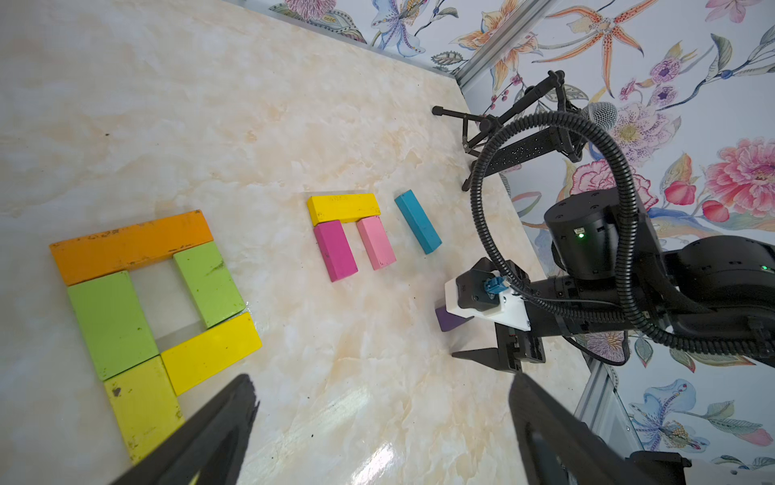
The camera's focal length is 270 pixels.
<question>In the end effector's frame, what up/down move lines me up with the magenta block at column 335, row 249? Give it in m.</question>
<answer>down by 0.056</answer>
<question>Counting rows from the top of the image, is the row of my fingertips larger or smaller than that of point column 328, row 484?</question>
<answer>smaller</answer>
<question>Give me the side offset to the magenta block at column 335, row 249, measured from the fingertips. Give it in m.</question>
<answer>left by 0.052</answer>
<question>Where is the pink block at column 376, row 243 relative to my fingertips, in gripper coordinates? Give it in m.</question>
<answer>left by 0.009; down by 0.067; forward by 0.228</answer>
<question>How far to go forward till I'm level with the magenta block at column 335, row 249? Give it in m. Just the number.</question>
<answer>0.193</answer>
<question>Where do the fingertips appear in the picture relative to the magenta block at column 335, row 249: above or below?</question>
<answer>below</answer>
